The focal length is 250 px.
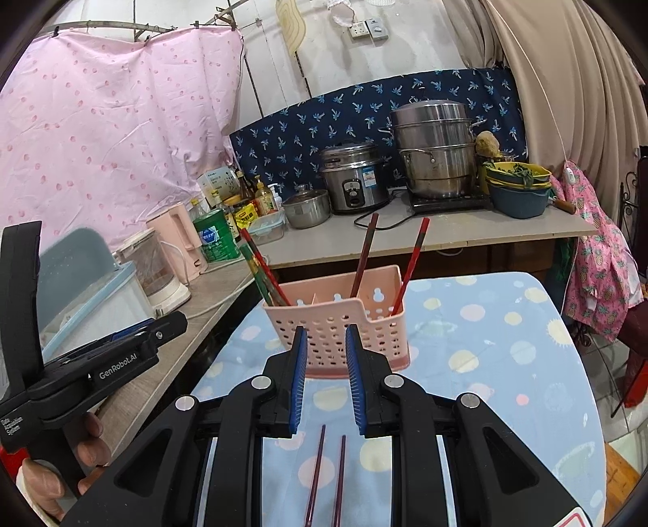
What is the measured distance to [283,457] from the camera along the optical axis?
0.865 feet

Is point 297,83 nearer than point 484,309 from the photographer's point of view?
No

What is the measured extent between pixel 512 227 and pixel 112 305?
3.162 feet

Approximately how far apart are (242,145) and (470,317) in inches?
50.32

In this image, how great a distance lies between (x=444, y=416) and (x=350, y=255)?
0.604 m

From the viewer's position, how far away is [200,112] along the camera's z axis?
866mm

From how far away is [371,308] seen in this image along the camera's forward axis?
36.8 centimetres

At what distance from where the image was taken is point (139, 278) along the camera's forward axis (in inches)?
22.32

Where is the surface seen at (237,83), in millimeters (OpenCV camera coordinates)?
(-478, -1021, 1013)

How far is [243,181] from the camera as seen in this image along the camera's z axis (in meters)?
1.085

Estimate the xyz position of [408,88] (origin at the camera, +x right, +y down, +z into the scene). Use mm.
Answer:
(357, -790, 823)

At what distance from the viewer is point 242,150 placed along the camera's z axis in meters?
1.171

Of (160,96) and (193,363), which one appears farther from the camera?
(160,96)

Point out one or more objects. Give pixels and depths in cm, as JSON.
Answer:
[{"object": "pink perforated utensil holder", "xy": [338, 328], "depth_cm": 31.7}]

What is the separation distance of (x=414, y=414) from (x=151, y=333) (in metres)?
0.155

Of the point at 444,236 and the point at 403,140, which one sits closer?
the point at 444,236

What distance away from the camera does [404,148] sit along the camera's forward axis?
72.1 cm

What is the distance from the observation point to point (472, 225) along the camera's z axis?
2.043ft
